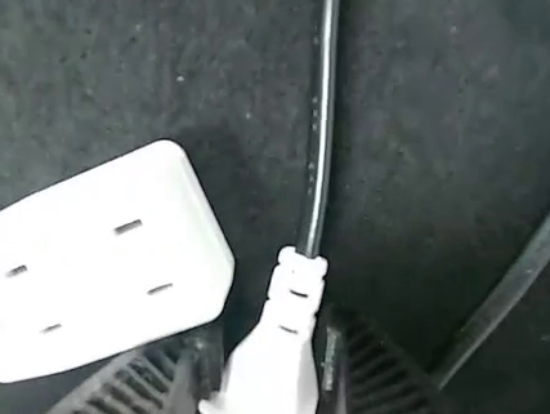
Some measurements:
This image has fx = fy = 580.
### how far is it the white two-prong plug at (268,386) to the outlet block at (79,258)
45 mm

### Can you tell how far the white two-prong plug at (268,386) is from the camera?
115 mm

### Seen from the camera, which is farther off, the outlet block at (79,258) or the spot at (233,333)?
The spot at (233,333)

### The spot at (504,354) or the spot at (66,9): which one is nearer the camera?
The spot at (66,9)

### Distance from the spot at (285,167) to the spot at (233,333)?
37 mm

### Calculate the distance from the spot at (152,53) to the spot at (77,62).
13 mm

